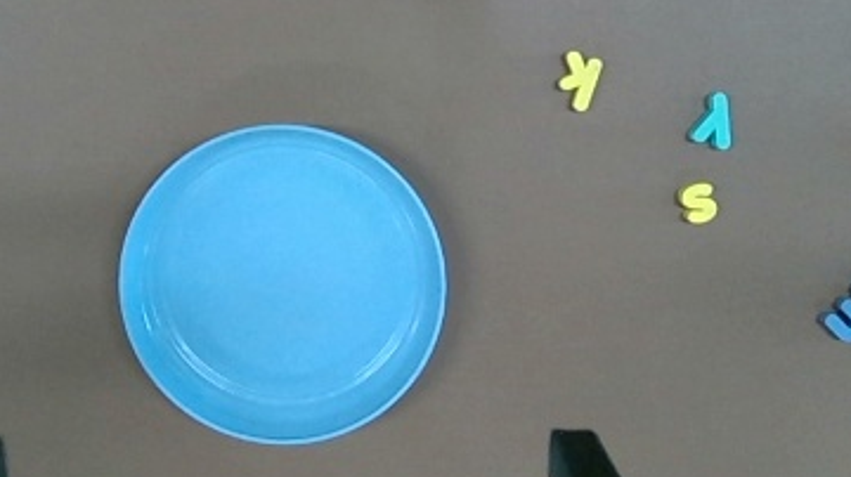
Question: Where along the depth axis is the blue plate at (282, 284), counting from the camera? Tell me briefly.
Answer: In camera coordinates, the blue plate at (282, 284) has a depth of 57.0cm.

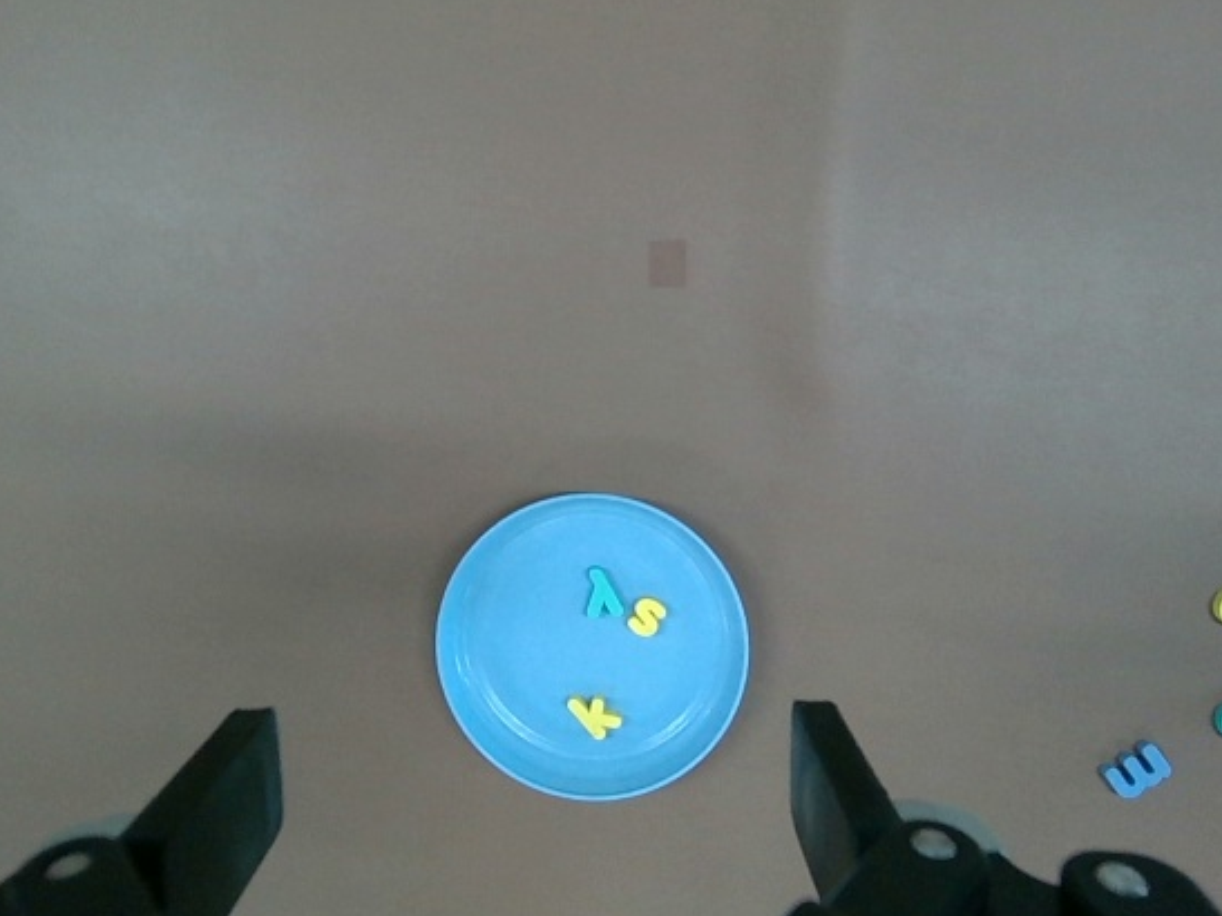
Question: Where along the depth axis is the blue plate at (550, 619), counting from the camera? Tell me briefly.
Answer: In camera coordinates, the blue plate at (550, 619) has a depth of 56.3cm.

